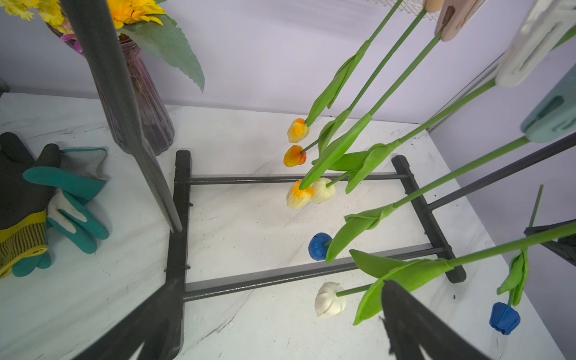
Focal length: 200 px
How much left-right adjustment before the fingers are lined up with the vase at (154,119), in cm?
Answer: Left: 22.9 centimeters
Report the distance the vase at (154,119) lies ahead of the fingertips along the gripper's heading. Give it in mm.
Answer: 303 millimeters
